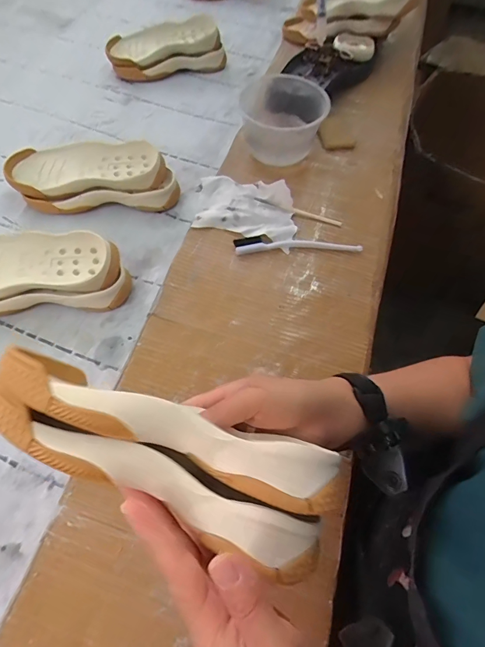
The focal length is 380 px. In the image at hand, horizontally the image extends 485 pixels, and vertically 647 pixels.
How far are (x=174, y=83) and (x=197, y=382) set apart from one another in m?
0.650

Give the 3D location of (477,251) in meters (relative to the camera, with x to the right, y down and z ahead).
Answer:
(0.629, -0.193, 1.026)

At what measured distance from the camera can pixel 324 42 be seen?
2.343ft

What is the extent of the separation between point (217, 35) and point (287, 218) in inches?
19.46

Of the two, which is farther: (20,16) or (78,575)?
(20,16)

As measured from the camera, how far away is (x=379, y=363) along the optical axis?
128.8 cm

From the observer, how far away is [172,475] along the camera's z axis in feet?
0.715

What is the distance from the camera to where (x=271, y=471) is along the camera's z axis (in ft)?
0.689

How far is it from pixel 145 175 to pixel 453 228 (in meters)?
0.797

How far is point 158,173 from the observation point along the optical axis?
57.3 cm

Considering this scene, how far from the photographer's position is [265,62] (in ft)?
2.726

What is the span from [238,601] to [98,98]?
32.65 inches

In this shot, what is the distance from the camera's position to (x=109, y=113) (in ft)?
2.322

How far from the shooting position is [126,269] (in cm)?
51.4

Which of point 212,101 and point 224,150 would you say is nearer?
point 224,150

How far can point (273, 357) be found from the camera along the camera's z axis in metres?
0.435

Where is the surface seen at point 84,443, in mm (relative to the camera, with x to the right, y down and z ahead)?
(-89, 68, 216)

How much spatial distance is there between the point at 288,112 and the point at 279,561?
2.077ft

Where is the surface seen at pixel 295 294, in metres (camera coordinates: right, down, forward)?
(0.067, -0.037, 0.483)

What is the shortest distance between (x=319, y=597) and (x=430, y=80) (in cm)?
135.1

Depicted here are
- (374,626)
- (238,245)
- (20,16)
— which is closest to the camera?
(374,626)

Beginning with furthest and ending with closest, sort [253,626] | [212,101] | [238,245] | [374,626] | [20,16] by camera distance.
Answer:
[20,16] > [212,101] > [238,245] > [374,626] > [253,626]

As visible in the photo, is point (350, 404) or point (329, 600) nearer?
point (350, 404)
